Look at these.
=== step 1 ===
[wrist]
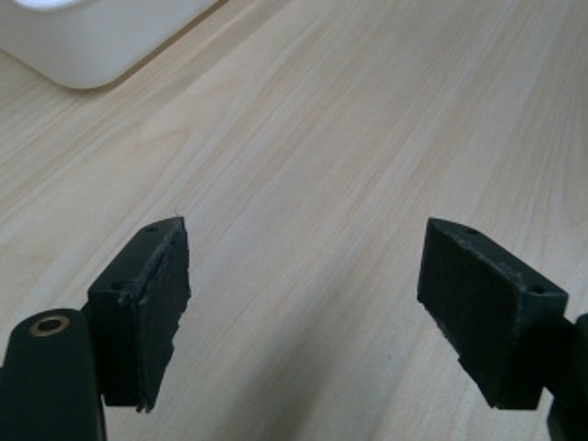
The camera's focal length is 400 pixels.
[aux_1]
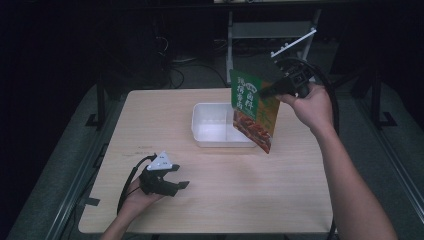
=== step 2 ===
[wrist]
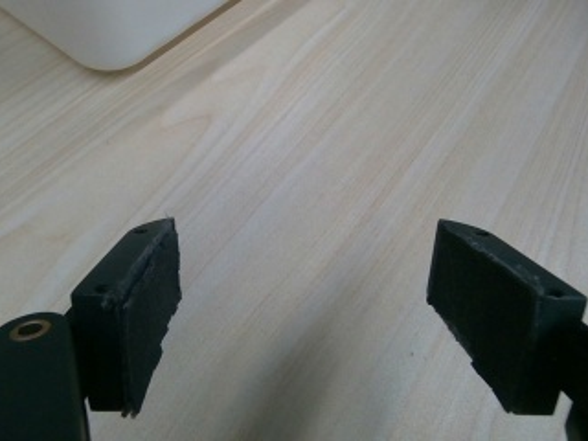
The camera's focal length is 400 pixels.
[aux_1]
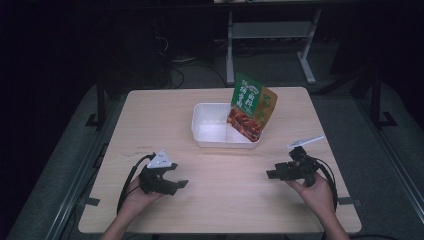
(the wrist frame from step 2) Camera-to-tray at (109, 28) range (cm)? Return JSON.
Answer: {"answer_cm": 16.5}
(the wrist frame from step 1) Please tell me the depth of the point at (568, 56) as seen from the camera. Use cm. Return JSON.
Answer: {"answer_cm": 23.3}
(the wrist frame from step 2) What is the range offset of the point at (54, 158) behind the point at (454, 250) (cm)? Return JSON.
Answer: {"answer_cm": 7.3}
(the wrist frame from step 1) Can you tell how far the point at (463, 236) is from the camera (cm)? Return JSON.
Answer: {"answer_cm": 8.8}
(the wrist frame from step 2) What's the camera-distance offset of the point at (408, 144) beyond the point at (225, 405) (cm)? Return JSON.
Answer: {"answer_cm": 5.9}
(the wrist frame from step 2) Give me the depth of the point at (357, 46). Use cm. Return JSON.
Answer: {"answer_cm": 21.6}
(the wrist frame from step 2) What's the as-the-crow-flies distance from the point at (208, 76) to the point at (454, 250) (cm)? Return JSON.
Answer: {"answer_cm": 15.3}
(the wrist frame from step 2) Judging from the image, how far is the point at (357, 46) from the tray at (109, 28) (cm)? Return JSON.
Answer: {"answer_cm": 12.4}
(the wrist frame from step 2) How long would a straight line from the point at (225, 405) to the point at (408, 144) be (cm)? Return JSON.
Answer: {"answer_cm": 13.4}
